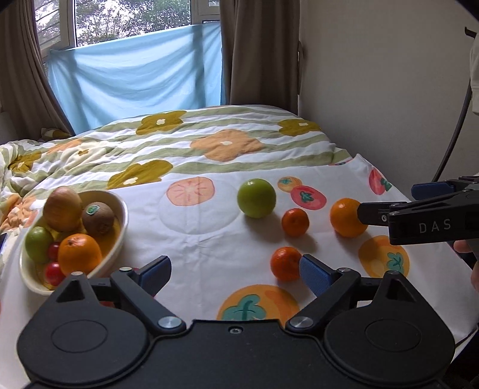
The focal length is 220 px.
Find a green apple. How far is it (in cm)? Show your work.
Location: (257, 195)
Edge pixels: (256, 178), (256, 218)
Apparent span = 218 − 178 = 40 px
True span ≈ 5.4 cm
Depth = focal length × true span ÷ apparent span = 220 × 5.4 ÷ 40 = 29.7 cm
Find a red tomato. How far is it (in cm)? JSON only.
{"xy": [305, 196], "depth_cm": 35.3}
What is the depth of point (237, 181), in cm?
38.5
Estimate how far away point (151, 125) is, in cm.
107.5
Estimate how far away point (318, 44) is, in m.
0.969
